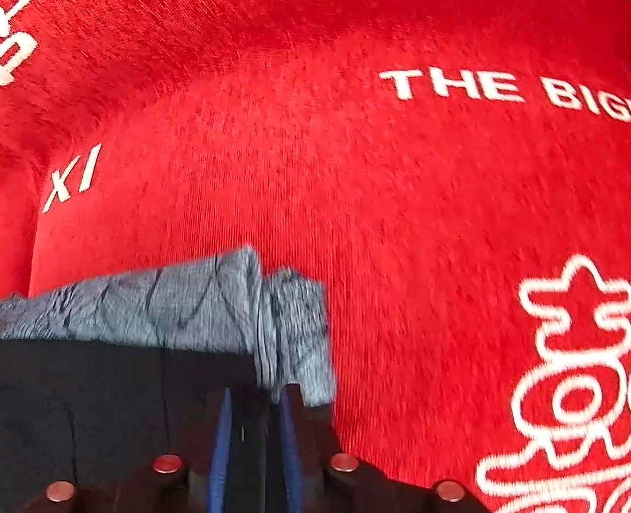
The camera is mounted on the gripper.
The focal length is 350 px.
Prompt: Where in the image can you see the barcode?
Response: I can't spot any barcode.

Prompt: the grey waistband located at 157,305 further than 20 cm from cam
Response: No

